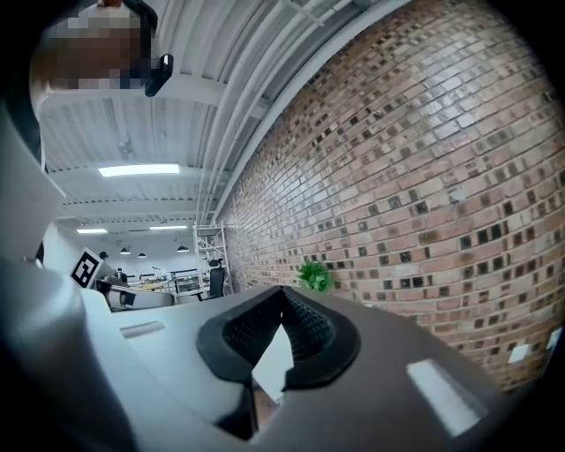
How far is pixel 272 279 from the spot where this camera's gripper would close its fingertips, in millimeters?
1304

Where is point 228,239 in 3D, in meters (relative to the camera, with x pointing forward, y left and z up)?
(2.593, 1.122, -0.359)

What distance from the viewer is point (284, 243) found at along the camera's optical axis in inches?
43.62

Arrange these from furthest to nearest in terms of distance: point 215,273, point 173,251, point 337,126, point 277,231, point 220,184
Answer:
1. point 173,251
2. point 220,184
3. point 215,273
4. point 277,231
5. point 337,126

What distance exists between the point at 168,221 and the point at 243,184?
3.639 metres

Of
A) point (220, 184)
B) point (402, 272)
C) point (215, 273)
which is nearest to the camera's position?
point (402, 272)

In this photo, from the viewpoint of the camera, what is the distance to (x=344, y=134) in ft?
2.073

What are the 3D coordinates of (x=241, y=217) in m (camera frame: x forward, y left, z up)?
(1.908, 0.614, 0.066)

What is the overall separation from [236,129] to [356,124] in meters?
1.313

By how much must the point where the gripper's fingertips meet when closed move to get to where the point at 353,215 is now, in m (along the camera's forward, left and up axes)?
(0.532, -0.368, 0.085)

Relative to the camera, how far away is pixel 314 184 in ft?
2.731

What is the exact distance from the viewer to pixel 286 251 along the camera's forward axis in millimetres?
1094

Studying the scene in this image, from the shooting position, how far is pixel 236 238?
2.166 metres

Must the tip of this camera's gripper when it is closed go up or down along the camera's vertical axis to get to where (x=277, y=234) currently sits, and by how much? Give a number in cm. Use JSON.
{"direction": "down", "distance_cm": 5.7}

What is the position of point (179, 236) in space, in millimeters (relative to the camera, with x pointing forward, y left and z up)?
(3861, 3520, -479)

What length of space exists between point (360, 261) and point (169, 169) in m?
2.194

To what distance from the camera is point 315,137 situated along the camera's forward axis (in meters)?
0.795

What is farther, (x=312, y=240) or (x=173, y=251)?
(x=173, y=251)

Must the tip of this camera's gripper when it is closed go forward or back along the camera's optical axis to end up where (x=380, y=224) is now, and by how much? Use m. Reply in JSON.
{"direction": "forward", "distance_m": 0.426}

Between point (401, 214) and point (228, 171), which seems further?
point (228, 171)

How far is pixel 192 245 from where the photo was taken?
4112mm

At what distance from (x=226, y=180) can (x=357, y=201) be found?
2.569 m

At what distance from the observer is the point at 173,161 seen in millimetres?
1908

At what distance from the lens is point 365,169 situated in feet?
1.872

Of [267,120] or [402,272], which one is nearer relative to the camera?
[402,272]

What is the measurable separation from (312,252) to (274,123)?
49.85 inches

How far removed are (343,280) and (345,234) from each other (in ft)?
0.869
